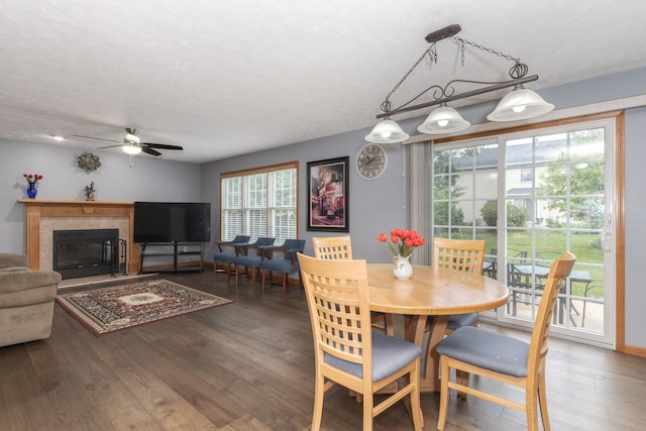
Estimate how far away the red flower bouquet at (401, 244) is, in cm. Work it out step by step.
Edge pixels: (377, 240), (424, 240)
Real size: about 35.2 cm
Apparent size = 424 - 377 = 47 px
Focal length: about 320 px
Depth = focal length * real size / apparent size = 320 * 35.2 / 47 = 239.7 cm
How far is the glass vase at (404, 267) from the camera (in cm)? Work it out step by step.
Edge pixels: (402, 256), (402, 280)
Real size: about 17.3 cm
Apparent size = 280 - 256 = 24 px
Depth = focal length * real size / apparent size = 320 * 17.3 / 24 = 230.7 cm
